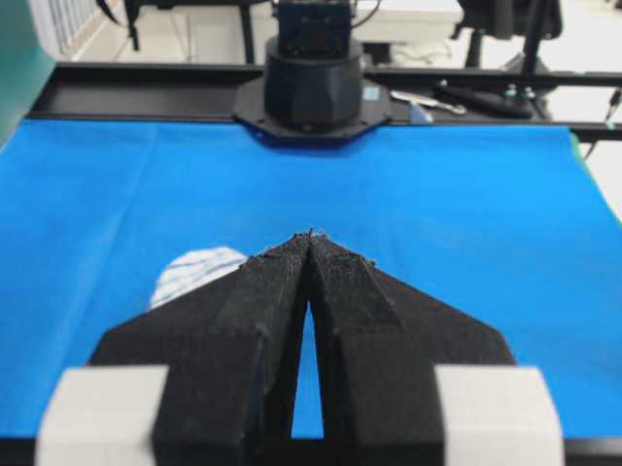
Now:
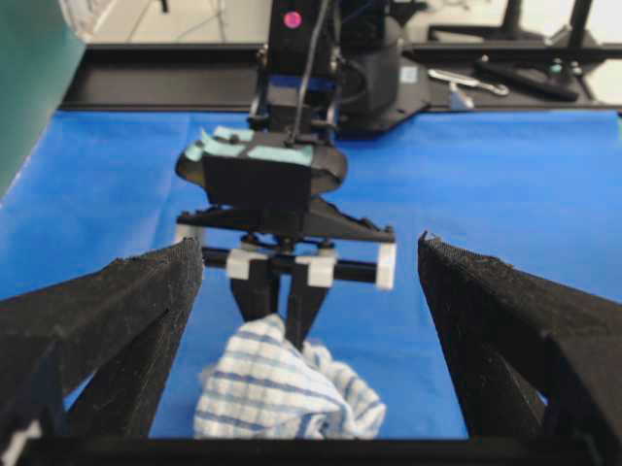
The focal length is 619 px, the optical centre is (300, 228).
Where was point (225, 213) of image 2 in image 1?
moved
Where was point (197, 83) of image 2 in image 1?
[166, 99]
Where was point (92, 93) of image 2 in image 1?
[60, 106]
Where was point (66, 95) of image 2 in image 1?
[34, 106]
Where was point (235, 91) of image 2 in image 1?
[203, 106]
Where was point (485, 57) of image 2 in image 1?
[444, 82]
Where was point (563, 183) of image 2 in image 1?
[518, 187]
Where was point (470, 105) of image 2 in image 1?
[429, 119]
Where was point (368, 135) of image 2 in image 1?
[331, 145]
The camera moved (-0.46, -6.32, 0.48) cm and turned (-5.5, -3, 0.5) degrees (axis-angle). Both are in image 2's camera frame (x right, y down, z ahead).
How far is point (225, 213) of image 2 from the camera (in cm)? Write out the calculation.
Match in image 1: it moved, so can't triangulate
Estimated depth ≈ 39.3 cm
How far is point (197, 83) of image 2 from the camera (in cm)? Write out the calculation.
Match in image 1: (166, 99)
Lens distortion: small
With the camera's turn undone = (166, 99) rotated by (5.5, 3, -0.5) degrees = (195, 38)
Disparity in y = 38 - 83 = -45 px
Pixels from centre = 38 - 228 = -190 px
Depth = (focal length · move down - pixels from centre · move ahead) / disparity = (619 · (-6.32) - (-190) · 0.48) / (-45) = (-3912.08 - (-91.2)) / (-45) = -3820.88 / (-45) = 84.9 cm
